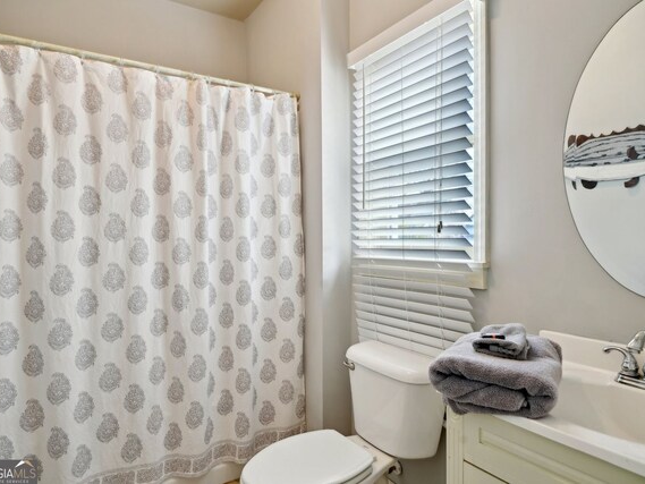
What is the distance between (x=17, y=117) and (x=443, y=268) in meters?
1.68

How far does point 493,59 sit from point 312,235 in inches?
42.1

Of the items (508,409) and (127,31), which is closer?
(508,409)

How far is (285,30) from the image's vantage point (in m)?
2.11

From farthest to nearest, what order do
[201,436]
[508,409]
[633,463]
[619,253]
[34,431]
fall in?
[201,436]
[34,431]
[619,253]
[508,409]
[633,463]

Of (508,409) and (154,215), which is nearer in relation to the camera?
(508,409)

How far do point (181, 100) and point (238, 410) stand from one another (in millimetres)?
1454

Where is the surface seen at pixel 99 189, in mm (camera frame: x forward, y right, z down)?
(1586, -904, -211)

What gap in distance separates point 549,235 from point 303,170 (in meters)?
1.22

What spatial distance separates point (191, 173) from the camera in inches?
69.5

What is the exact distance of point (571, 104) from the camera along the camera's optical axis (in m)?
1.07

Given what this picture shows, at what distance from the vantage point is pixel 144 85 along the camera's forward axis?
1661 mm

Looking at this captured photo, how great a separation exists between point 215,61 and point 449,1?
162 centimetres

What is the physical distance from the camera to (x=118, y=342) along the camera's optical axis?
160 centimetres

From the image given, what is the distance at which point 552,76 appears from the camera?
112cm

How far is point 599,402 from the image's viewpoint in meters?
0.88

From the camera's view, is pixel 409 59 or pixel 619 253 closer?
pixel 619 253

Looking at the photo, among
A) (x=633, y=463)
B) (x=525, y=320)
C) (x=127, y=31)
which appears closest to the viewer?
(x=633, y=463)

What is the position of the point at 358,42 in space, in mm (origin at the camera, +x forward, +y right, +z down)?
(1883, 177, -969)

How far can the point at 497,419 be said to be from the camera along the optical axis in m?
0.81

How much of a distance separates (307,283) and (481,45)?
4.15 feet

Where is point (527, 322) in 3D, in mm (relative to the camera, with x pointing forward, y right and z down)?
(1190, 634, 248)

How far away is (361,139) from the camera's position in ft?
6.15
